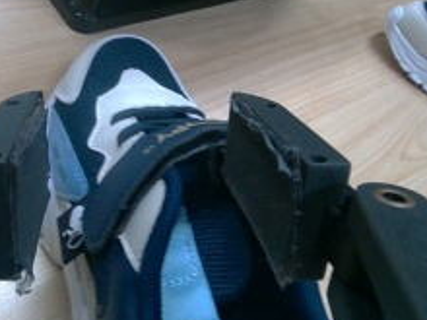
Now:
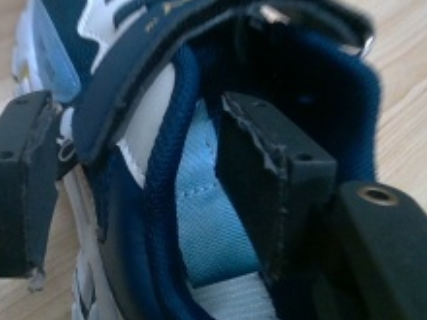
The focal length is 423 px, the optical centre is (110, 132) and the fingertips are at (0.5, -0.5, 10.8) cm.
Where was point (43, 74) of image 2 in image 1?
[56, 176]
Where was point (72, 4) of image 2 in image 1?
[84, 122]
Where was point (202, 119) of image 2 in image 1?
[183, 222]
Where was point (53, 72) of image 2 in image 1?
[65, 175]
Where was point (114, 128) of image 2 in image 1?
[117, 224]
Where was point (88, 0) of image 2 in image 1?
[97, 120]
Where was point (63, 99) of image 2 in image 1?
[72, 198]
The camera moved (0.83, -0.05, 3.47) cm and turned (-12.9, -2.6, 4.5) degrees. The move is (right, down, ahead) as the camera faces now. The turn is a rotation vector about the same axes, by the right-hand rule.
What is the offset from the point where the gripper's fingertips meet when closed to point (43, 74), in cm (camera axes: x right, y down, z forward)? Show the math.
In image 1: (56, 176)
Lens distortion: small
Without the rotation = (56, 176) rotated by (12.9, 2.6, -4.5) degrees = (75, 84)
Shift in x = 75 − 43 = 32 px
Pixels from centre = 75 − 110 = -35 px
Depth = (focal length × move right − pixels from centre × move ahead) / shift = (423 × 0.83 − (-35) × 3.47) / 32 = (351.09 − (-121.45)) / 32 = 472.54 / 32 = 14.8 cm
Right of the camera = (x − centre x) × depth / focal length = (43 − 110) × 14.8 / 423 = -2.3 cm
Down from the camera = (y − centre y) × depth / focal length = (74 − 132) × 14.8 / 423 = -2.0 cm
Offset = (right, down, depth) − fingertips = (-2.3, -2.0, 14.8) − (0.5, -0.5, 10.8) = (-2.8, -1.5, 4.0) cm
Between the fingers? no
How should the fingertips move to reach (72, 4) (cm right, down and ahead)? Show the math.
In image 1: (84, 122)
Lens distortion: small
Without the rotation = (84, 122) rotated by (12.9, 2.6, -4.5) degrees = (98, 26)
Shift in x = 98 − 72 = 26 px
Pixels from centre = 98 − 110 = -12 px
Depth = (focal length × move right − pixels from centre × move ahead) / shift = (423 × 0.83 − (-12) × 3.47) / 26 = (351.09 − (-41.64)) / 26 = 392.73 / 26 = 15.1 cm
Right of the camera = (x − centre x) × depth / focal length = (72 − 110) × 15.1 / 423 = -1.4 cm
Down from the camera = (y − centre y) × depth / focal length = (4 − 132) × 15.1 / 423 = -4.6 cm
Offset = (right, down, depth) − fingertips = (-1.4, -4.6, 15.1) − (0.5, -0.5, 10.8) = (-1.9, -4.1, 4.3) cm
Between the fingers? no
